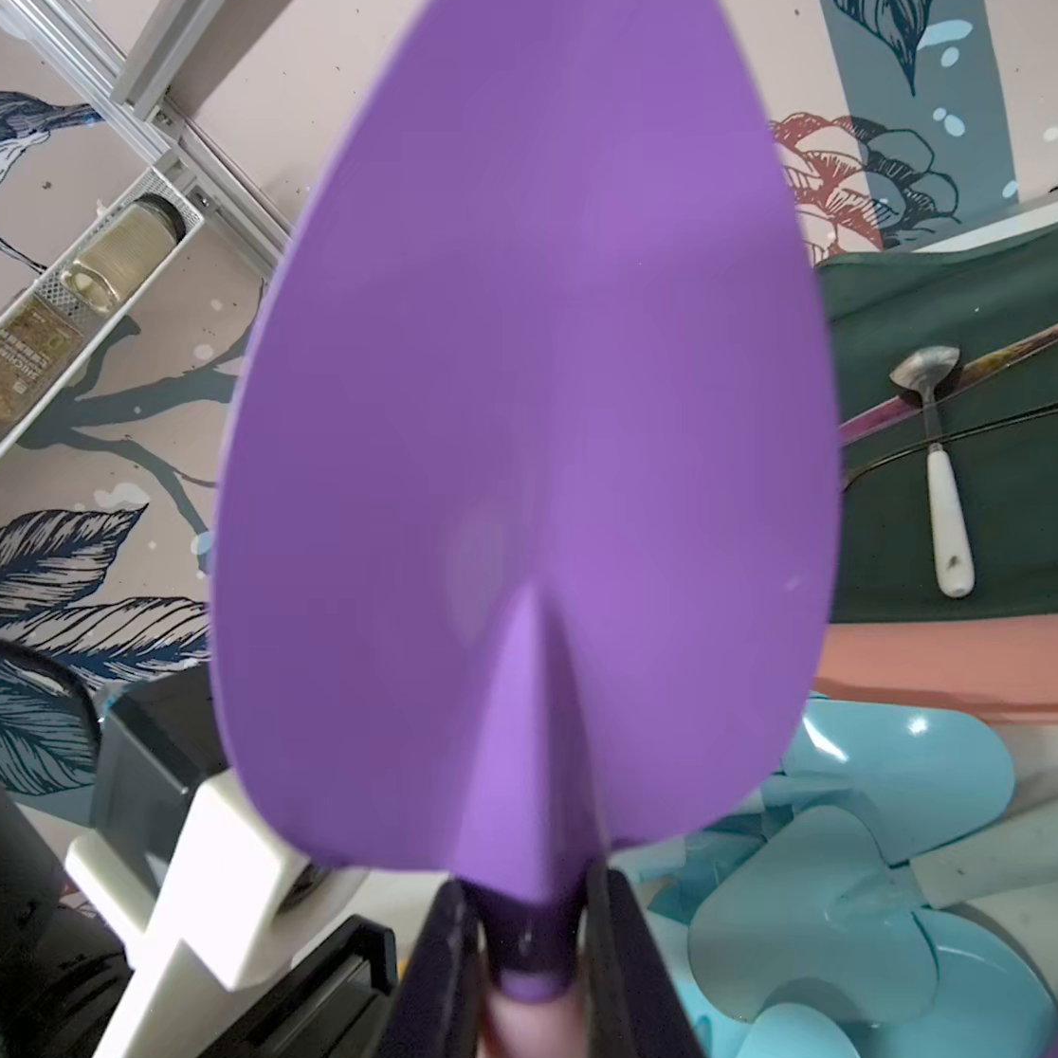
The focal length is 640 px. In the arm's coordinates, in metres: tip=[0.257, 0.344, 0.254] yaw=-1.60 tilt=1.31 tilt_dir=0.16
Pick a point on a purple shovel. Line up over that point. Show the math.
Purple shovel: at (524, 549)
Going straight down, the gripper lands at: (528, 904)
Error right in the picture ≈ 0.032 m
Error up in the picture ≈ 0.015 m
Picture right, in the arm's axes = (cos(yaw), sin(yaw)) = (cos(-1.60), sin(-1.60)) = (-0.029, -1.000)
Picture up, in the arm's axes = (-sin(yaw), cos(yaw)) = (1.000, -0.029)
Move = error right · picture right + error up · picture up = 0.032 · (-0.029, -1.000) + 0.015 · (1.000, -0.029) = (0.014, -0.032) m
New position = tip + move = (0.257, 0.344) + (0.014, -0.032) = (0.271, 0.312) m
Distance to move = √(0.014² + (-0.032)²) = 0.035 m
Lined up to begin with (within 0.02 m)? 0.035 ≥ 0.02, so no
